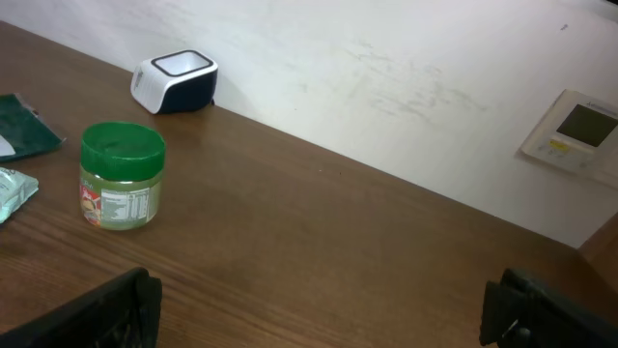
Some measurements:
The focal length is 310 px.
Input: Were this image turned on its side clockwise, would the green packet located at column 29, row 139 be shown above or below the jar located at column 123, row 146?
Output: Above.
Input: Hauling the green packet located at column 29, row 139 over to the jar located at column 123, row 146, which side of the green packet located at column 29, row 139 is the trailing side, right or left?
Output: Left.
